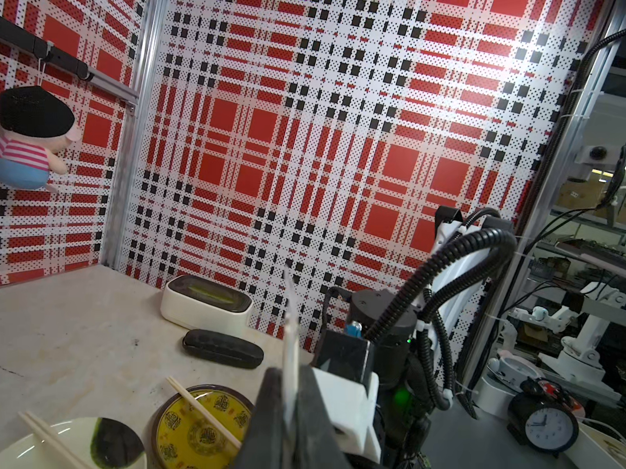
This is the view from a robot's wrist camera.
The cream plate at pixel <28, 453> relative to the end effector axis, up/down, as seen from the wrist camera (cm)?
Answer: down 23.2 centimeters
The yellow dish at pixel <190, 445> relative to the end effector axis, up/down, as seen from the wrist camera (cm)?
Answer: down 29.9 centimeters
side-to-side offset of the yellow dish at pixel <190, 445> from fingertips
(Unit: cm)
Answer: left 12.6 centimeters
